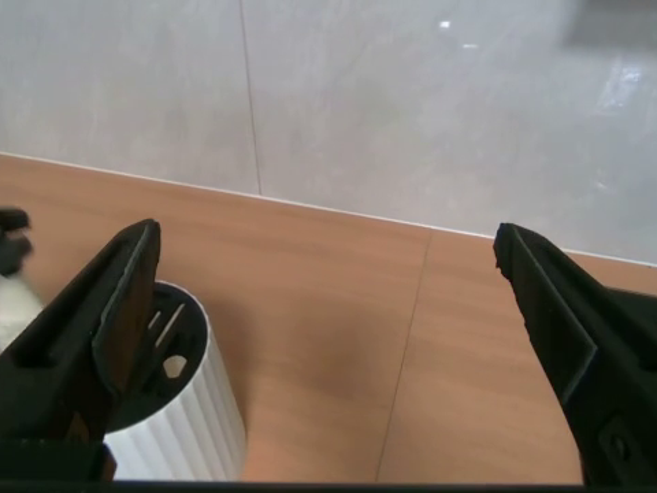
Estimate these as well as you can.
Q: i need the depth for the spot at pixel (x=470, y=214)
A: 27.5 in.
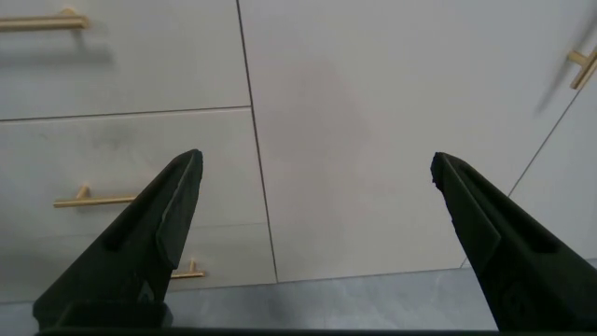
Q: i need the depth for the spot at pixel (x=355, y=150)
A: 15.8 in.
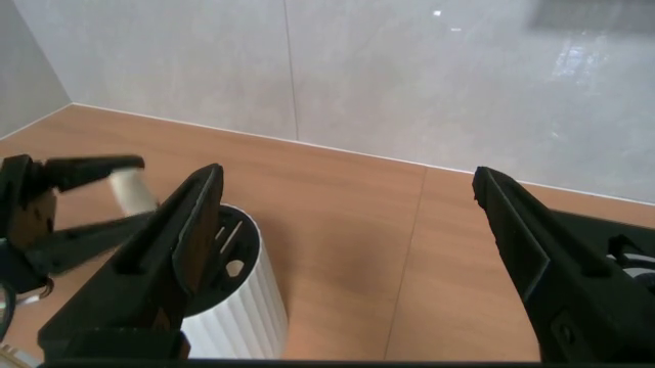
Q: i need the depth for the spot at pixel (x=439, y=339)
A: 18.4 in.
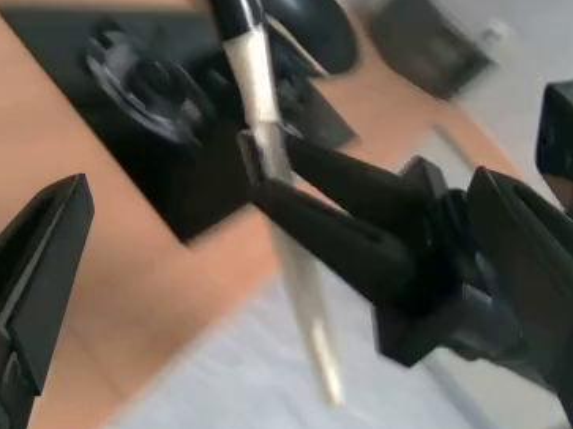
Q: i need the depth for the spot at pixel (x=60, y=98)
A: 23.7 in.
